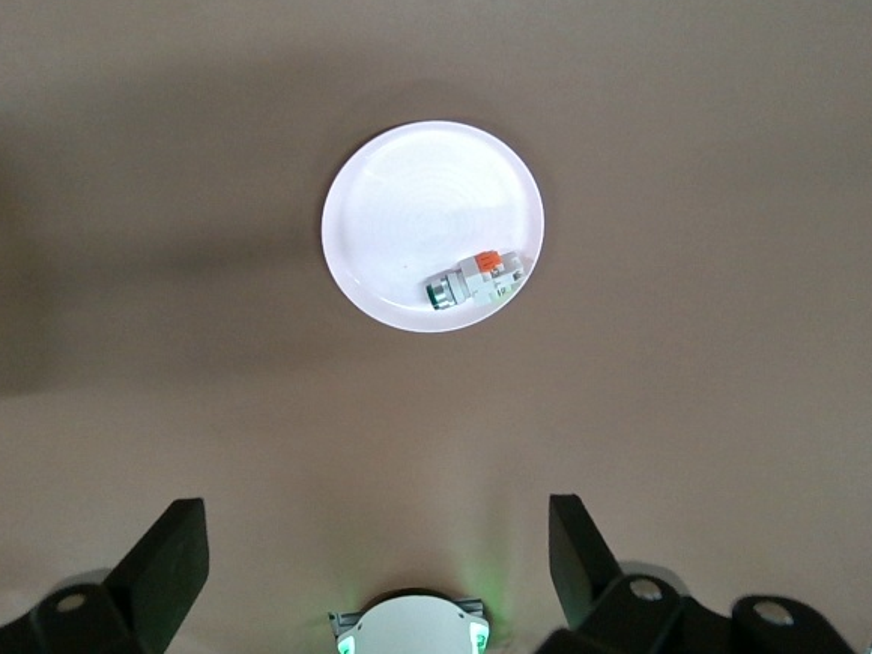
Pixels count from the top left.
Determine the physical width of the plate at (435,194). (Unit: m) Close to 0.185 m.
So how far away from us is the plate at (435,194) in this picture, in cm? 48.1 cm from the camera.
